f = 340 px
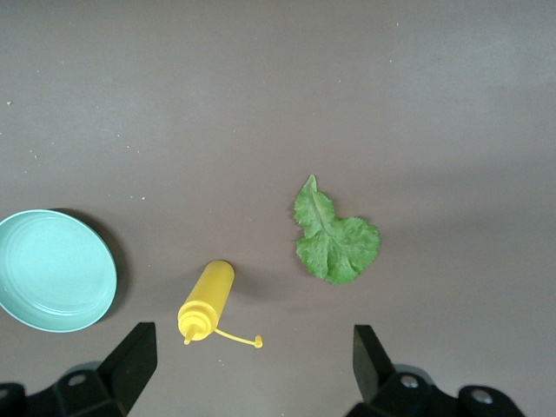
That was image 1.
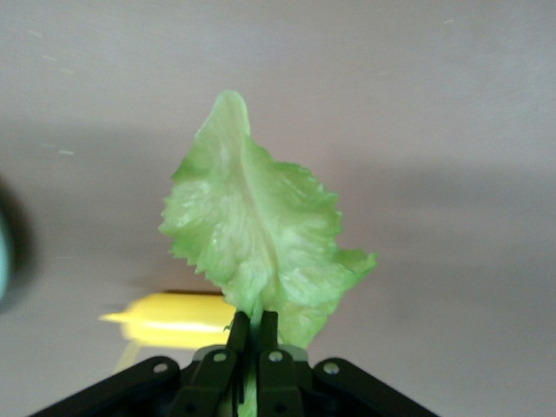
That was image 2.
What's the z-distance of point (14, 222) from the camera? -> About 32.7 cm.
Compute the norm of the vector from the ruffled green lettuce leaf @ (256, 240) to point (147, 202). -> About 19.8 cm.
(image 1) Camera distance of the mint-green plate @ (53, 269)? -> About 52.1 cm.
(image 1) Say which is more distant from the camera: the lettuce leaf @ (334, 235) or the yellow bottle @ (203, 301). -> The lettuce leaf.
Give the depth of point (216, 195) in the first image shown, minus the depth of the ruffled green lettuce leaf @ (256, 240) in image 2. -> 35.1 cm.
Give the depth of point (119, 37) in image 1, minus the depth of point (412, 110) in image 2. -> 18.4 cm.
